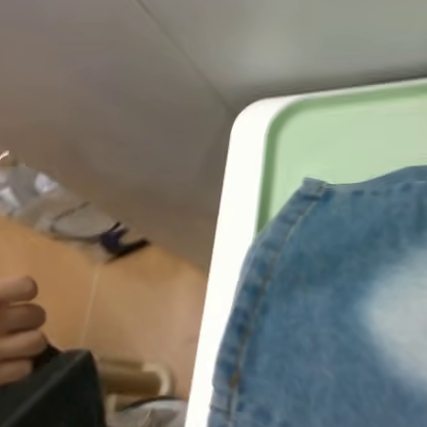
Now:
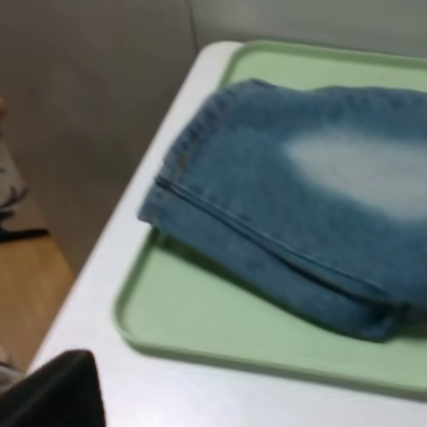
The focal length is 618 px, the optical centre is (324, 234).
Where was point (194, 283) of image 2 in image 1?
out of view
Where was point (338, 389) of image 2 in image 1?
out of view
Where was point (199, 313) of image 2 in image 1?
out of view
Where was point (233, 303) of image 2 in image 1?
out of view
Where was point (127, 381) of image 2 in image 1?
out of view
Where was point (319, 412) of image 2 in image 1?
out of view
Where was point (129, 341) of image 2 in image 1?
out of view
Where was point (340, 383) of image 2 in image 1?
out of view
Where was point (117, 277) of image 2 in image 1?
out of view
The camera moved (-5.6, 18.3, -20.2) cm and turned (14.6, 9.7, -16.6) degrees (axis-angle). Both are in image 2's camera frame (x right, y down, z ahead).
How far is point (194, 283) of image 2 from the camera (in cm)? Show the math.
Same point in image 1: out of view, so can't triangulate
Depth by eye: about 46.4 cm
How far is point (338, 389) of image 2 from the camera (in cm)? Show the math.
Same point in image 1: out of view, so can't triangulate
Depth by eye: about 40.7 cm
